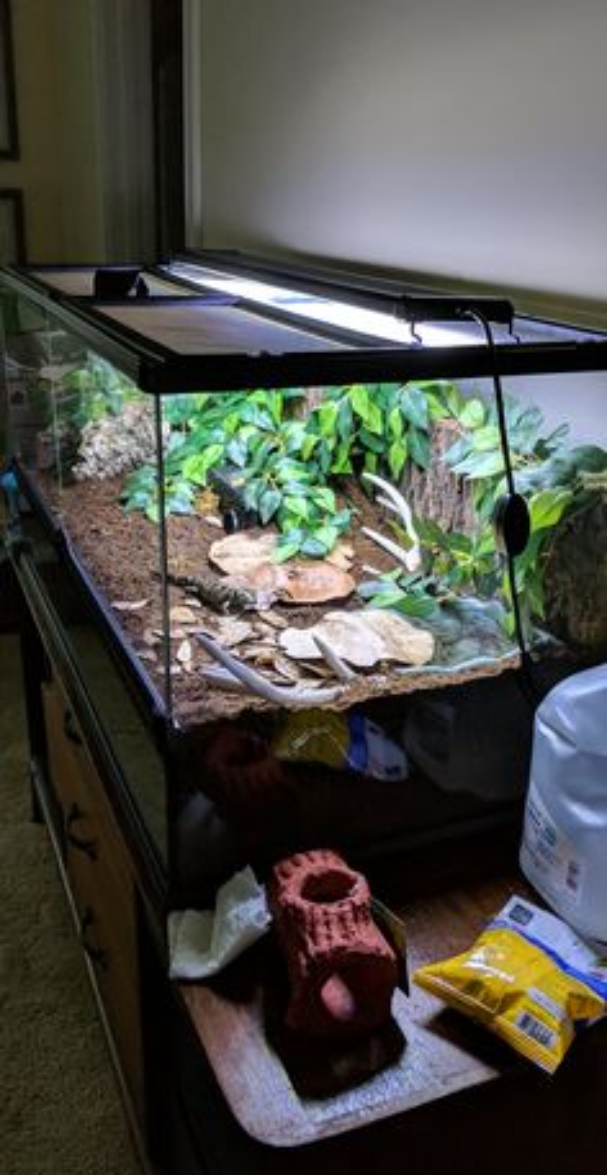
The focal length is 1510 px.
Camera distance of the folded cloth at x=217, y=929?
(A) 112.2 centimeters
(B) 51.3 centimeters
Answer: A
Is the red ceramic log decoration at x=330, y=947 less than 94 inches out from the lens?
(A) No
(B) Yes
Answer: B
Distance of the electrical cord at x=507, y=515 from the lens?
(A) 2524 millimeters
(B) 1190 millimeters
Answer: B
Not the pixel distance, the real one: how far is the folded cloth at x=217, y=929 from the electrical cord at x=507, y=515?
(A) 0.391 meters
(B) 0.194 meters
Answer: A
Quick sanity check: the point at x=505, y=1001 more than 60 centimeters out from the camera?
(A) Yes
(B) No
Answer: A
